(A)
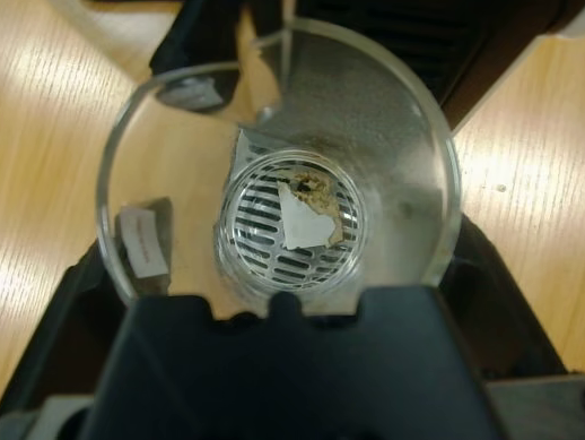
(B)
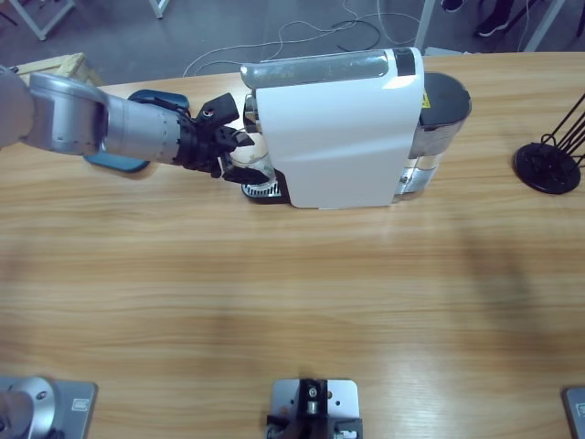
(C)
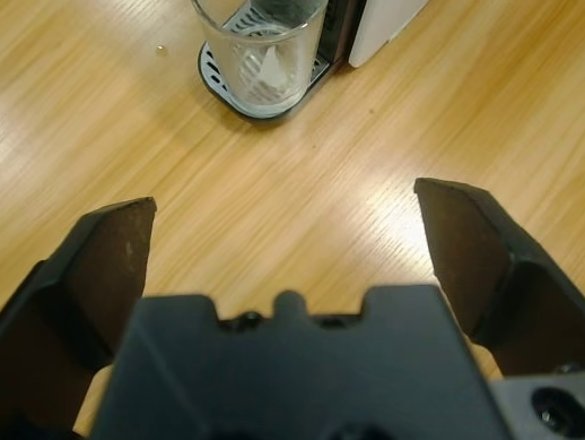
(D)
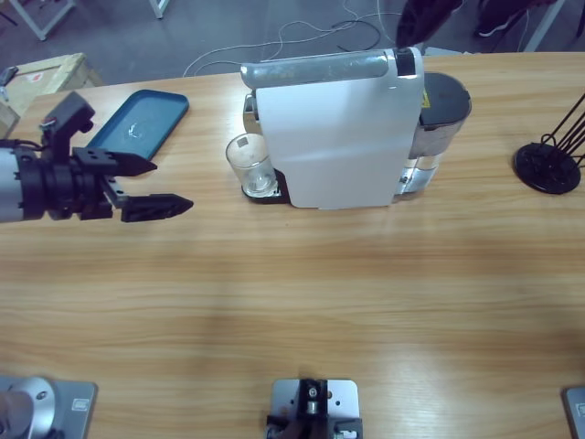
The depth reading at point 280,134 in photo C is 27.0 centimetres.
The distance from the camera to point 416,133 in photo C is 27.6 centimetres.
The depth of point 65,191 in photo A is 19.4 centimetres.
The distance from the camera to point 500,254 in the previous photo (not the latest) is 7.9 centimetres.
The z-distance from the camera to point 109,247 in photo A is 8.2 centimetres.
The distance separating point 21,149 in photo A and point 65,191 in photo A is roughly 4.2 centimetres.
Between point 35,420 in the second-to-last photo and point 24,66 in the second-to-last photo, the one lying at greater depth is point 24,66 in the second-to-last photo.
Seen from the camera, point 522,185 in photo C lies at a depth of 27.3 centimetres.
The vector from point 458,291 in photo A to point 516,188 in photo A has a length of 10.0 centimetres.
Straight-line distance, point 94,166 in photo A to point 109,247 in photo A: 13.7 centimetres.
